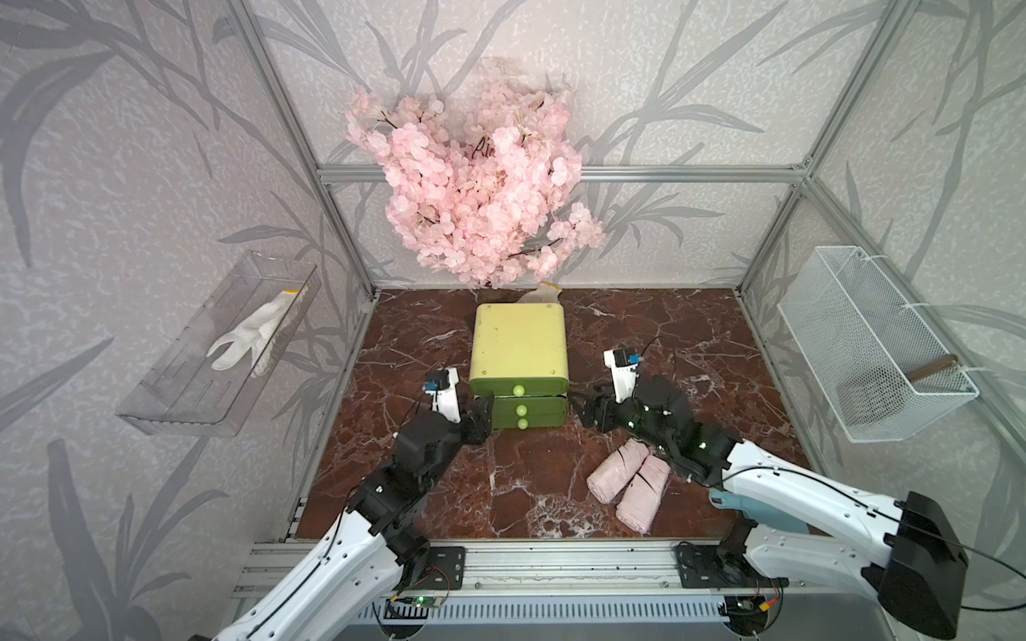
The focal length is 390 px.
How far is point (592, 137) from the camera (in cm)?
92.4
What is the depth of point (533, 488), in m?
0.851
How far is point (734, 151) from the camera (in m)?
0.948
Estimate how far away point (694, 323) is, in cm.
114.2
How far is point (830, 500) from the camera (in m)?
0.462
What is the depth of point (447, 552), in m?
0.759
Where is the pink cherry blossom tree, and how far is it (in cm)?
(481, 200), 74.8 cm
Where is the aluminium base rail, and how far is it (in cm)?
(487, 569), 76.4 cm
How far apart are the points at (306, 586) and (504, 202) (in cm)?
58.8
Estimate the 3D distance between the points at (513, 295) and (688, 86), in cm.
69.3
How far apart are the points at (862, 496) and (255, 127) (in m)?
1.154
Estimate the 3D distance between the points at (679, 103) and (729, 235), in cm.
42.2
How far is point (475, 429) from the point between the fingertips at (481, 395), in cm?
11.0
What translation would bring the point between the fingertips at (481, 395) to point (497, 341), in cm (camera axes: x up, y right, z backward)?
10.2, 2.3, -6.4
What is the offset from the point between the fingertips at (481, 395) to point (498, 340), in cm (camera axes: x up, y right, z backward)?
10.3, 2.6, -6.4
